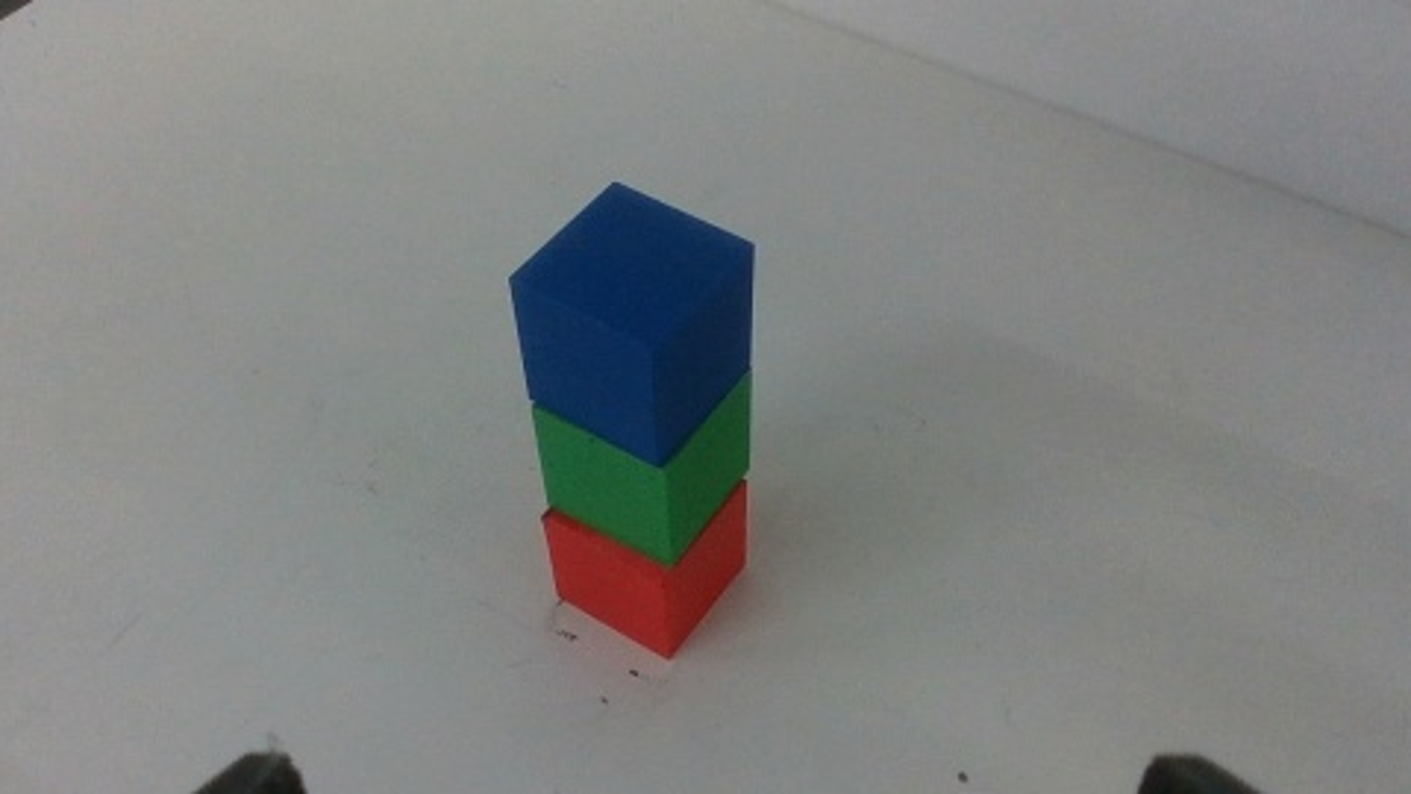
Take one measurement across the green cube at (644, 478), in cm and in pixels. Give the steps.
Actual span ≈ 6.6 cm
Opposite edges: (548, 493), (749, 462)
Span in the image = sqrt((749 - 548)^2 + (493 - 462)^2) = 203 px
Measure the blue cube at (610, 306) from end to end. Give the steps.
Actual span ≈ 7.2 cm
Opposite edges: (528, 264), (742, 375)
Span in the image = sqrt((742 - 528)^2 + (375 - 264)^2) = 241 px
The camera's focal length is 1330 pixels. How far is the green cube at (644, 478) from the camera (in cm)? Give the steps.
Distance = focal length * actual span / span in the image = 1330 * 6.6 / 203 = 43.2 cm
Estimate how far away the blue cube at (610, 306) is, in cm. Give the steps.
Distance = focal length * actual span / span in the image = 1330 * 7.2 / 241 = 39.7 cm
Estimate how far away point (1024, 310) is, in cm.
56.5
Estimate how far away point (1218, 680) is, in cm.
45.9
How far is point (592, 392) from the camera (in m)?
0.38
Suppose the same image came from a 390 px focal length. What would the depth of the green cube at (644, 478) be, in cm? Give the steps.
Distance = focal length * actual span / span in the image = 390 * 6.6 / 203 = 12.7 cm
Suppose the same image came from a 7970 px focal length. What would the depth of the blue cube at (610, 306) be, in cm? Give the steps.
Distance = focal length * actual span / span in the image = 7970 * 7.2 / 241 = 238.1 cm
